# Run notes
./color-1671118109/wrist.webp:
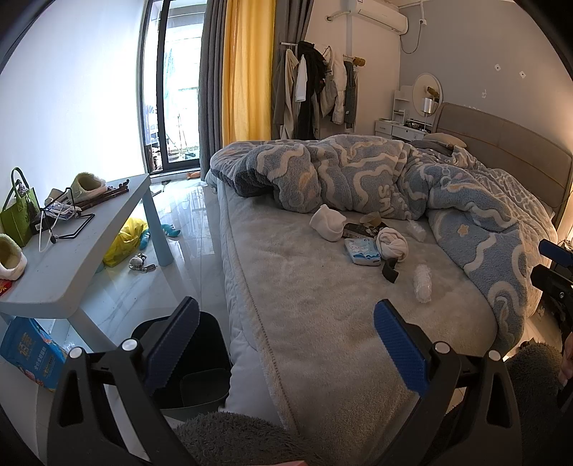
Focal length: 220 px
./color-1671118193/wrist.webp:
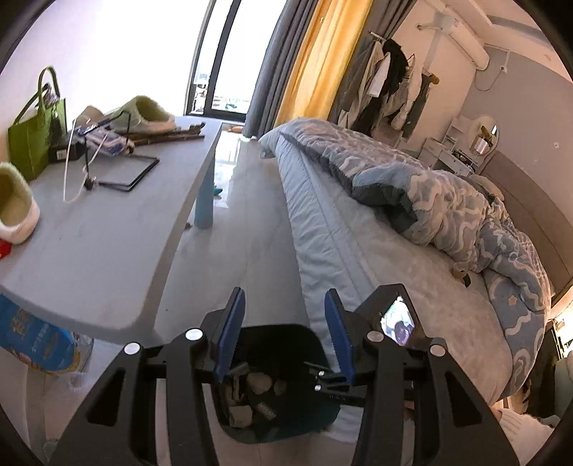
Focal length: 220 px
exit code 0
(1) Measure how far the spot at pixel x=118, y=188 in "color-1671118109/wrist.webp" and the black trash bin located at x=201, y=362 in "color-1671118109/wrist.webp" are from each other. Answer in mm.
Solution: Best guess: 683 mm.
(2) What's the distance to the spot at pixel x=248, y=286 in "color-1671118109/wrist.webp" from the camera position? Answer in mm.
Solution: I'd say 323 mm.
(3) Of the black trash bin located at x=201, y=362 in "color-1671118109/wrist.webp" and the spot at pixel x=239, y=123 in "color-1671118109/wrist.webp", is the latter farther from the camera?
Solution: Yes
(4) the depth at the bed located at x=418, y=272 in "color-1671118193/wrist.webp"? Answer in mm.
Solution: Roughly 372 mm.
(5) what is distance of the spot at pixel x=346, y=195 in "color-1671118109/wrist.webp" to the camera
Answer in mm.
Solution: It's roughly 501 mm from the lens.
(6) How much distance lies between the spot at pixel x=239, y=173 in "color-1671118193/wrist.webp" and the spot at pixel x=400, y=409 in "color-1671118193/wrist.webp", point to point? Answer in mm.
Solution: I get 1425 mm.
